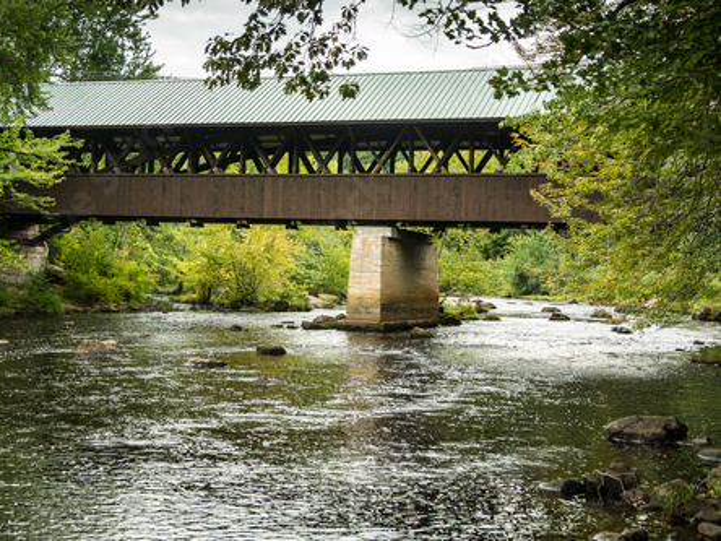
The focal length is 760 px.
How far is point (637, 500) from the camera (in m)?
5.598
